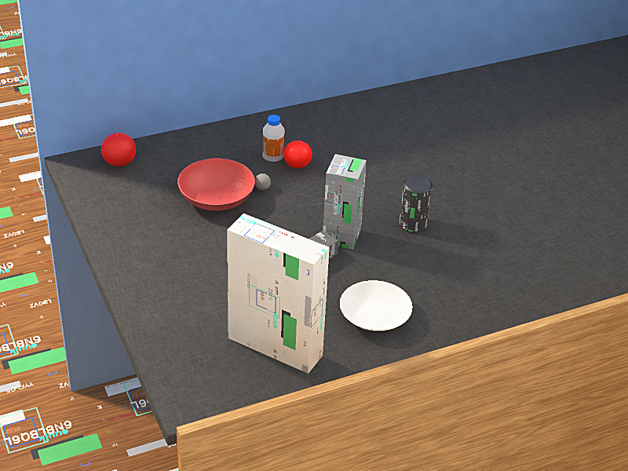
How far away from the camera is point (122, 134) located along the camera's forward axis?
2878 millimetres

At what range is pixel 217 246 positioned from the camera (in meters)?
2.684

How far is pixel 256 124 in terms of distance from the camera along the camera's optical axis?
10.055 feet

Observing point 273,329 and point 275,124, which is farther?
point 275,124

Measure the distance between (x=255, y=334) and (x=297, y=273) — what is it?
230 millimetres

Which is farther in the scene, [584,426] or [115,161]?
[115,161]

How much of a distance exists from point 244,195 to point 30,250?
1372 mm

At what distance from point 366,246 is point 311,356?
0.419m

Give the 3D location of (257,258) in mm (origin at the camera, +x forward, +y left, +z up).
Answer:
(2275, 108, -44)

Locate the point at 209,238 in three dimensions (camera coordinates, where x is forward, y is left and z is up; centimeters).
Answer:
(270.6, 23.8, -0.6)

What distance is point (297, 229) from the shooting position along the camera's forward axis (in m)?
2.742

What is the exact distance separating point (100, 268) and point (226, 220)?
1.060 ft

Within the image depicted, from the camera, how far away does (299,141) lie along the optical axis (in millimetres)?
2904

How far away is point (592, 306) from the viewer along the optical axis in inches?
93.56

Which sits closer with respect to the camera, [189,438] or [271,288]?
[189,438]

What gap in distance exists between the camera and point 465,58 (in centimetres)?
328.9

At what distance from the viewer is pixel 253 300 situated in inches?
92.55
